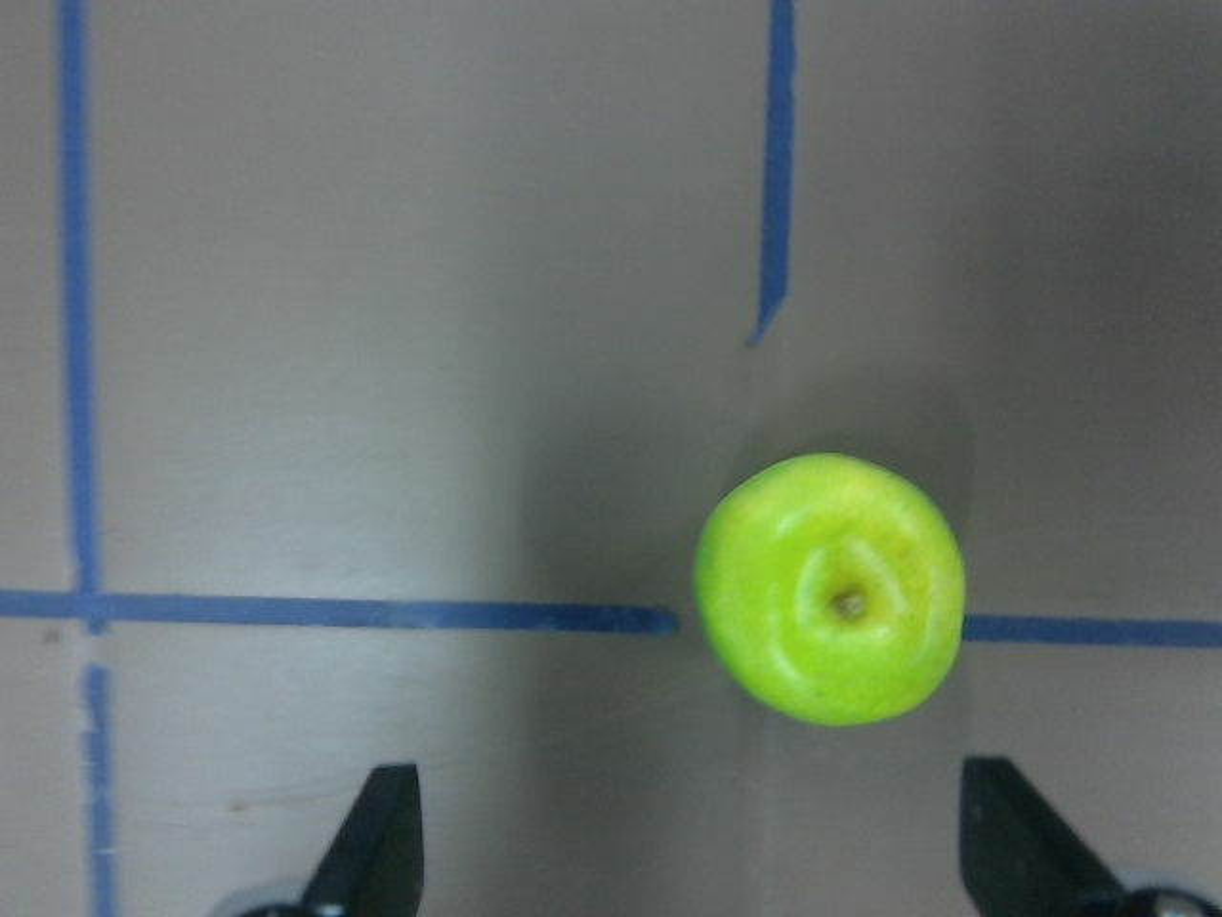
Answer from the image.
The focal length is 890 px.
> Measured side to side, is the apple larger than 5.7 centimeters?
Yes.
